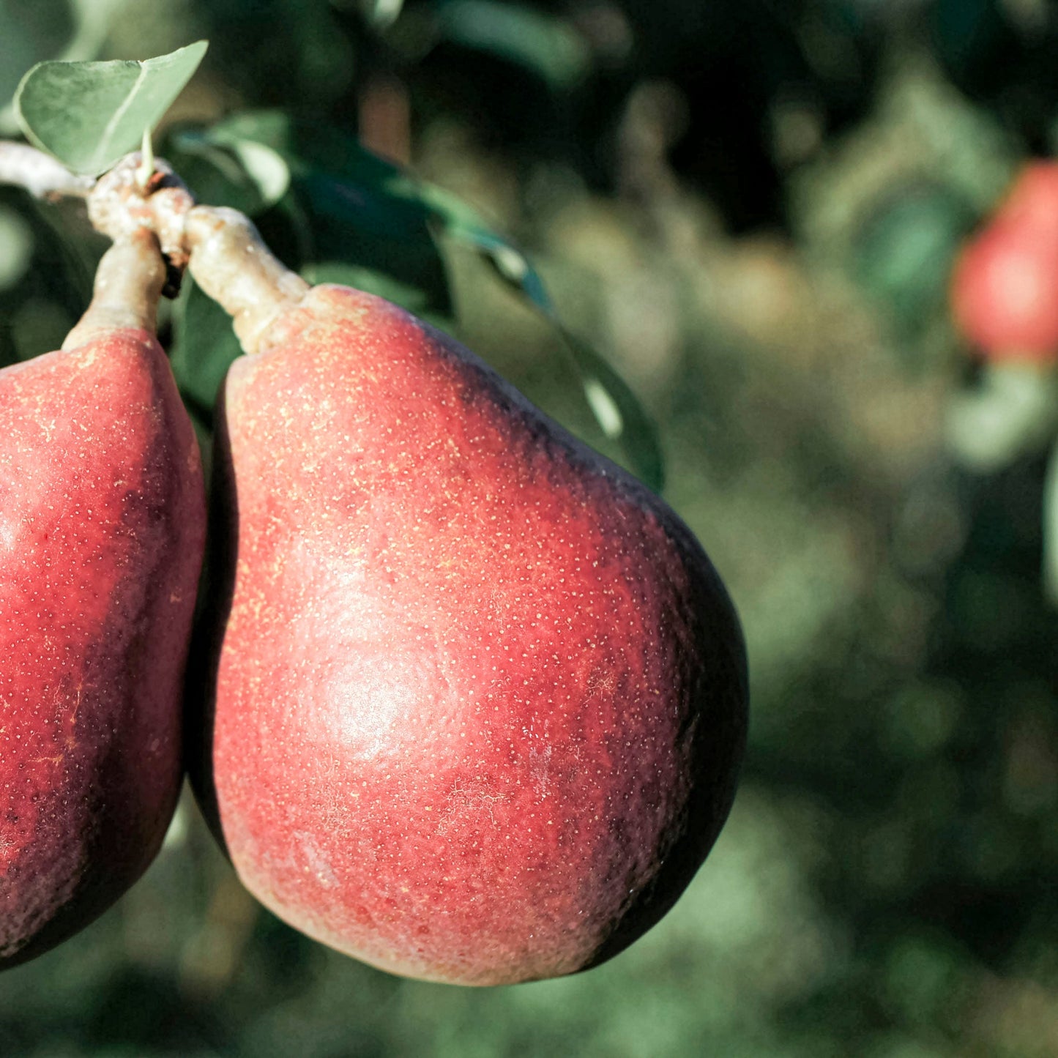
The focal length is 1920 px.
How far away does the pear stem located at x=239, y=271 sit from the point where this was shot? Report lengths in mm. 240
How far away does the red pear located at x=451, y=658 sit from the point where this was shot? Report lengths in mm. 221
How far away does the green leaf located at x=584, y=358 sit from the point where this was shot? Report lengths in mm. 291
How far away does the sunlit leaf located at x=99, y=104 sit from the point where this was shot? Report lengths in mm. 230
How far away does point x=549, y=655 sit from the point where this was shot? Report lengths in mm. 223
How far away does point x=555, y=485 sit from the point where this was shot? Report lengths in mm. 235
